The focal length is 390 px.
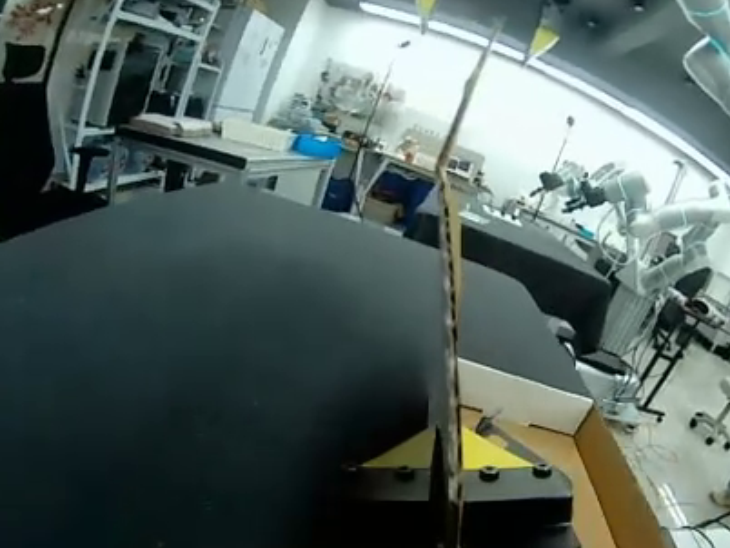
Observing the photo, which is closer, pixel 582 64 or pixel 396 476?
pixel 396 476

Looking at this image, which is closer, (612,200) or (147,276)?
(147,276)

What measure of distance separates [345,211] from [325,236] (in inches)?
146.04

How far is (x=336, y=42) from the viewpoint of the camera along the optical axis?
14.279 feet

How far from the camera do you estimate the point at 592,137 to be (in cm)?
389.6

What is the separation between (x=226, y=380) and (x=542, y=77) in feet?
16.00

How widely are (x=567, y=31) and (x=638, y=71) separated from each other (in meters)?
0.97

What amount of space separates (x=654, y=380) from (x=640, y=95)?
3.38 metres

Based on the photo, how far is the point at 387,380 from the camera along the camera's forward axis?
313mm

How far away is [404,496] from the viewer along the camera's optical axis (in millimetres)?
67

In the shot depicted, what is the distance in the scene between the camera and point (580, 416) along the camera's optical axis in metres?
0.29

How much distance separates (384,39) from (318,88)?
103.9 cm

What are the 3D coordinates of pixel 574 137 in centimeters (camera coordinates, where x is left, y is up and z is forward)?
(-246.9, 174.0, 395.5)

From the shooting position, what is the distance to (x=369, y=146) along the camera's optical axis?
169.75 inches

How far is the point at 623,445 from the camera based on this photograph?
56.09 inches

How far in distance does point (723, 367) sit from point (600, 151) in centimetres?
334.2

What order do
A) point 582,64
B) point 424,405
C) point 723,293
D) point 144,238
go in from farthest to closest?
point 723,293
point 582,64
point 144,238
point 424,405

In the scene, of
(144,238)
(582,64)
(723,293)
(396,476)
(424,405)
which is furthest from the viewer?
(723,293)

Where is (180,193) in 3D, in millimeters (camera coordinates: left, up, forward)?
(347, 149, 641)

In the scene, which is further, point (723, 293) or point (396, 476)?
point (723, 293)

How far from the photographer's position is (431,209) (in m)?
1.27

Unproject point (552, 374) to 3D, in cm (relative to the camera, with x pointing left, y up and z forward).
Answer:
(-21.6, -11.8, 39.5)

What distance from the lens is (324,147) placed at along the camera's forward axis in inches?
76.29
